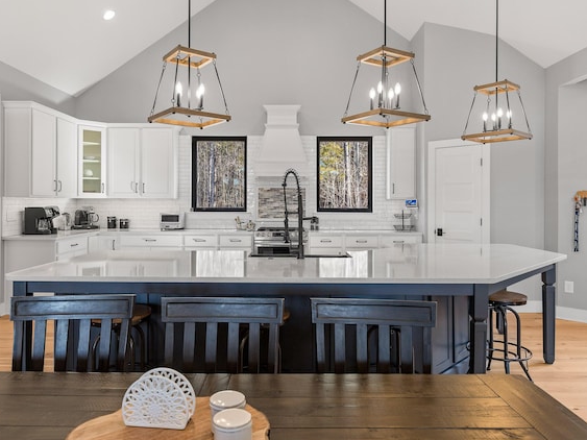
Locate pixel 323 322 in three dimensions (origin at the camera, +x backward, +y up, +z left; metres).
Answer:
(-1.79, -0.37, -0.11)

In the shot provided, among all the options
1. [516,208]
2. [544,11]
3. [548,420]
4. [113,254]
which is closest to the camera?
[548,420]

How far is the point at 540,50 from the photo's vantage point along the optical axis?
18.9 feet

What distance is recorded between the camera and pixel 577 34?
16.9ft

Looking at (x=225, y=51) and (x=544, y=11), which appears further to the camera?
(x=225, y=51)

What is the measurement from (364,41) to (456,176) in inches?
95.2

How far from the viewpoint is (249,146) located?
7.01m

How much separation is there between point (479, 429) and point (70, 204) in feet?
22.1

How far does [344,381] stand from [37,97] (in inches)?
232

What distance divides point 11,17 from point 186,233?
3.08 meters

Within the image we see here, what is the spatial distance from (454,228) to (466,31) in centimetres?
246

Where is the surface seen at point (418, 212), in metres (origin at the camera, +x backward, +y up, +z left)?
(-6.75, 0.11, -1.71)

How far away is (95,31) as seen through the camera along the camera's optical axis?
231 inches

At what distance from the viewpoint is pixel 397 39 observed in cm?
705

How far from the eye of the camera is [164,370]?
127 cm

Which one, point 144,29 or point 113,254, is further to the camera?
point 144,29

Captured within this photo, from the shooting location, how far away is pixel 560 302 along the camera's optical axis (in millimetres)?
5819

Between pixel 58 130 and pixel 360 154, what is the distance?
3.99 m

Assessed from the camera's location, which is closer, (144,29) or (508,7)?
(508,7)

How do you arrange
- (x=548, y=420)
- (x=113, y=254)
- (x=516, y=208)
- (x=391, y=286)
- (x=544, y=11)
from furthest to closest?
(x=516, y=208)
(x=544, y=11)
(x=113, y=254)
(x=391, y=286)
(x=548, y=420)

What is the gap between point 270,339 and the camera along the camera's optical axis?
6.05 ft

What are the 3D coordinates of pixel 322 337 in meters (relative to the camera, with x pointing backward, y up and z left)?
(-1.79, -0.43, -0.11)

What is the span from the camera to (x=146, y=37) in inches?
268
